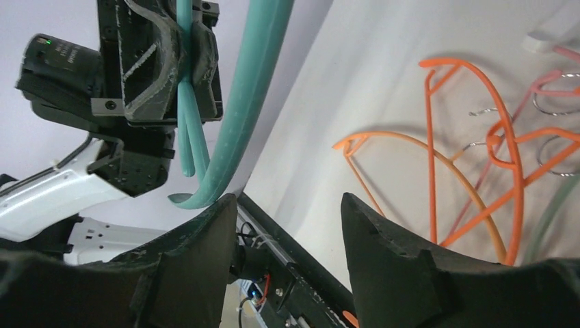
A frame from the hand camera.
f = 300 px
To stop the teal bar at (269, 13) from being pushed sideways into the metal hook at (566, 75), which side of the teal bar at (269, 13) should a stopper go on, right or left, as the camera sees it? Right.
With x increasing to the right across the image, is the x-coordinate of the teal bar at (269, 13) greater than that of the metal hook at (566, 75)? No.
